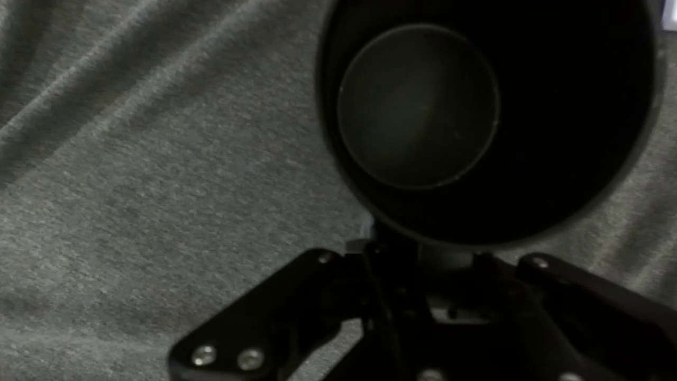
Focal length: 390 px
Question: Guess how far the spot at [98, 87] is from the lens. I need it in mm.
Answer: Around 192 mm.

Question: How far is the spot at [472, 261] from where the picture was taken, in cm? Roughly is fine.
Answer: I'd say 12 cm.

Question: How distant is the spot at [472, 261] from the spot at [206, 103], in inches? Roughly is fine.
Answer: Just about 6 in.

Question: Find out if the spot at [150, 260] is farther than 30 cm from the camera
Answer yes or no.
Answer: No

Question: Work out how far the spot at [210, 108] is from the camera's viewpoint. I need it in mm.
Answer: 199 mm, roughly.

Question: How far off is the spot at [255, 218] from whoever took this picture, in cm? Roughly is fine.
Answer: 21 cm or so.

